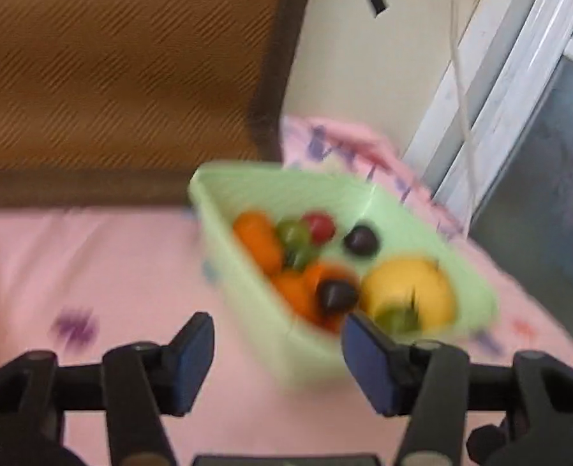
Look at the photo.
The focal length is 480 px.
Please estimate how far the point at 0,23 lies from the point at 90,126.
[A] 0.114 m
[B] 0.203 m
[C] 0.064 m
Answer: [A]
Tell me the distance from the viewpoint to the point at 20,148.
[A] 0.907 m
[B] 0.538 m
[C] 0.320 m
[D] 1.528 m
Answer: [C]
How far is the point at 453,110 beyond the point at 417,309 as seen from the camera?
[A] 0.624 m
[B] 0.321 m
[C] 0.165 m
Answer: [B]
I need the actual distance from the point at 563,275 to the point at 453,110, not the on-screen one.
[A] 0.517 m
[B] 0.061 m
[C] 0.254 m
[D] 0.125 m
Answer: [C]
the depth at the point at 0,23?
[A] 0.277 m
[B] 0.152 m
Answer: [A]
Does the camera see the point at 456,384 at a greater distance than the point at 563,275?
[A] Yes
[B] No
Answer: [B]
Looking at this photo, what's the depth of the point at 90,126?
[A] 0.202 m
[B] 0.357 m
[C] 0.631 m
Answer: [B]
